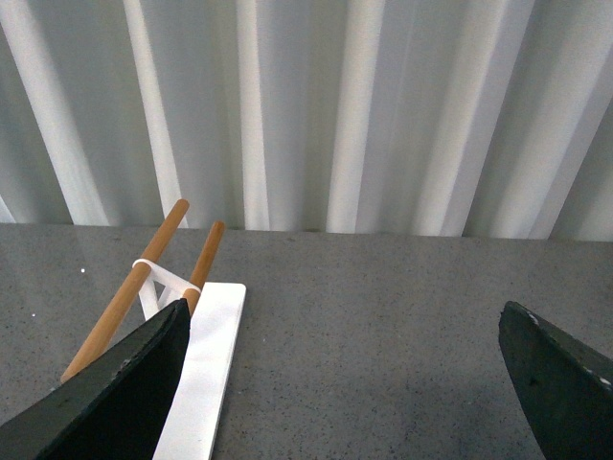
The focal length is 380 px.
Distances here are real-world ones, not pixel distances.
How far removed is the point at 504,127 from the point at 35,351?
2.301 ft

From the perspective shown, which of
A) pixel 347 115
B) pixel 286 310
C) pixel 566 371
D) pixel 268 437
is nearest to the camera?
pixel 566 371

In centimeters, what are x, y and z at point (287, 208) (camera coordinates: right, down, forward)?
(-3.1, -4.6, 65.4)

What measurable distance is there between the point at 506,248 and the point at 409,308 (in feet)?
0.87

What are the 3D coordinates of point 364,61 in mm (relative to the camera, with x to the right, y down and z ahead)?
(79, -234, 514)

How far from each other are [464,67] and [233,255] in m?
0.44

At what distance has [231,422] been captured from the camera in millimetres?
359

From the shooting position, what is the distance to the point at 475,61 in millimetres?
518

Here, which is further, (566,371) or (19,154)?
(19,154)

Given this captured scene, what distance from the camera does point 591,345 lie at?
0.46 m

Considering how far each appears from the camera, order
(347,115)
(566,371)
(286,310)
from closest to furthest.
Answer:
1. (566,371)
2. (286,310)
3. (347,115)

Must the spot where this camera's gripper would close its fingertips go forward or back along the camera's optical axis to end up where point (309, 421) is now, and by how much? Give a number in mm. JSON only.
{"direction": "forward", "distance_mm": 262}

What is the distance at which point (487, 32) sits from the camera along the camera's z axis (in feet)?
1.62

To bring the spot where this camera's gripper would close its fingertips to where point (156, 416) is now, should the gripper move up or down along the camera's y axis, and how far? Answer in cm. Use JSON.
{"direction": "down", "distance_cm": 1.8}

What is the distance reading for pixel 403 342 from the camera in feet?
1.49

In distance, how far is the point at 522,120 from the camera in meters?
0.58

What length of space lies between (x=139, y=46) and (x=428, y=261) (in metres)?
0.52

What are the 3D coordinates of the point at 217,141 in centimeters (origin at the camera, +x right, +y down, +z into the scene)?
(-14.2, -15.2, 61.8)

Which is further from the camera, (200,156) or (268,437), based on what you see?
(200,156)

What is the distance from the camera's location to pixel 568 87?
0.53 m

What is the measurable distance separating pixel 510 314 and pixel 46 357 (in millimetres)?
480

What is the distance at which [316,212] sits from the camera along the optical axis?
68.1 cm

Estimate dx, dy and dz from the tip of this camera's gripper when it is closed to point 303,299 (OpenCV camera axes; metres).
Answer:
(-0.013, 0.065, 0.416)

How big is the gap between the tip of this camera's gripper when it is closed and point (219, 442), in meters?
0.30

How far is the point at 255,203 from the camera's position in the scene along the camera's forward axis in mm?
648

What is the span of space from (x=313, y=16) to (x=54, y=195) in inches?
21.23

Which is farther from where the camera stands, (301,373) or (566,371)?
(301,373)
